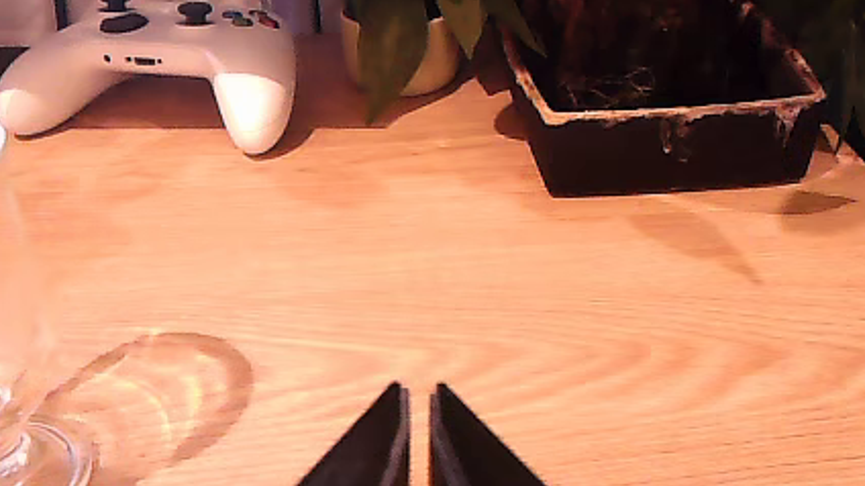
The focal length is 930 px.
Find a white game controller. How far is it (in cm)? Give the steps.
Location: (241, 50)
Endpoints: (18, 57), (295, 82)
Size in pixels = sqrt((295 - 18)**2 + (82 - 57)**2) = 278 px
True size ~ 15.2 cm
Distance = focal length * true size / size in pixels = 930 * 15.2 / 278 = 50.8 cm
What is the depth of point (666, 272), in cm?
36.8
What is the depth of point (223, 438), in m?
0.302
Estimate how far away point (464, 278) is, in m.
0.369
